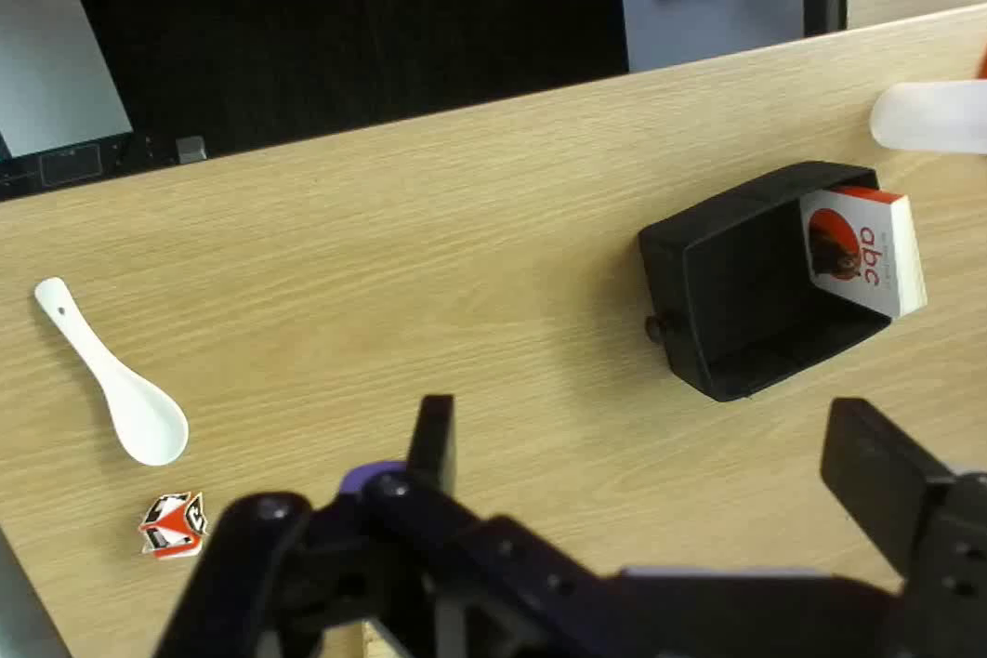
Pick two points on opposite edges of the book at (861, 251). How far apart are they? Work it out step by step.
Actual span ≈ 9.7 cm
Edges: (849, 185), (872, 310)
Apparent span = √((872 − 849)² + (310 − 185)²) = 127 px
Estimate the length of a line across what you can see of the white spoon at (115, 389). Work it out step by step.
Actual span ≈ 12.6 cm
Edges: (46, 314), (177, 455)
Apparent span = √((177 − 46)² + (455 − 314)²) = 192 px
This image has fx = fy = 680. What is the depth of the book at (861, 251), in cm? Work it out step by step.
Depth = focal length × actual span ÷ apparent span = 680 × 9.7 ÷ 127 = 51.9 cm
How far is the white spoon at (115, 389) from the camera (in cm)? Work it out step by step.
Depth = focal length × actual span ÷ apparent span = 680 × 12.6 ÷ 192 = 44.6 cm
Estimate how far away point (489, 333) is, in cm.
53.8
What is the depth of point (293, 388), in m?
0.512
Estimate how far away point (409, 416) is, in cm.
54.5
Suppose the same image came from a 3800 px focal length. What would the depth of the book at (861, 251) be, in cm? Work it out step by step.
Depth = focal length × actual span ÷ apparent span = 3800 × 9.7 ÷ 127 = 290.2 cm
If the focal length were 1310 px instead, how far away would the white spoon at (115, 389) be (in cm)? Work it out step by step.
Depth = focal length × actual span ÷ apparent span = 1310 × 12.6 ÷ 192 = 86.0 cm
